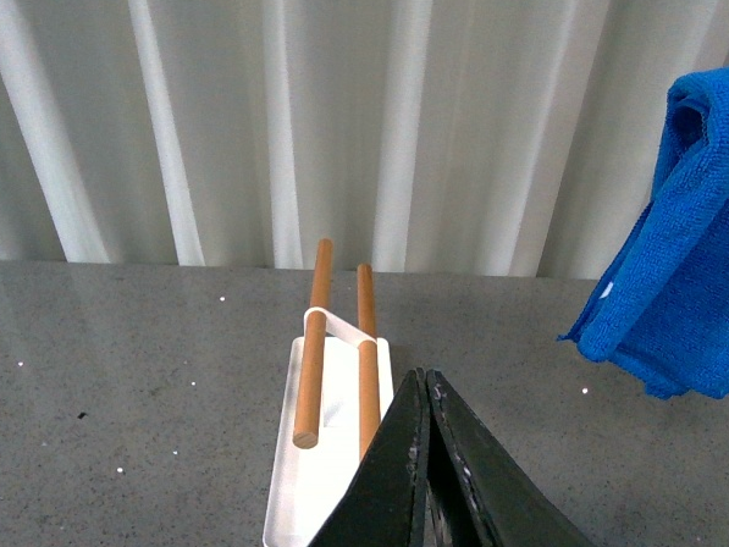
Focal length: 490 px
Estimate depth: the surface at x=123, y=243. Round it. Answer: roughly 72 centimetres
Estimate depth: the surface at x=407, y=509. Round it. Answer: roughly 6 centimetres
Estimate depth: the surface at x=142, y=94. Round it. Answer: roughly 61 centimetres
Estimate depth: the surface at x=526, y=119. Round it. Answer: roughly 61 centimetres
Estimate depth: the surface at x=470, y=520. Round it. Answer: roughly 6 centimetres
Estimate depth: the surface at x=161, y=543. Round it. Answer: roughly 35 centimetres
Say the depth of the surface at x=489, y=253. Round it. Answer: roughly 72 centimetres
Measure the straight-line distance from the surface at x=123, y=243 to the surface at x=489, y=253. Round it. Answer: roughly 54 centimetres
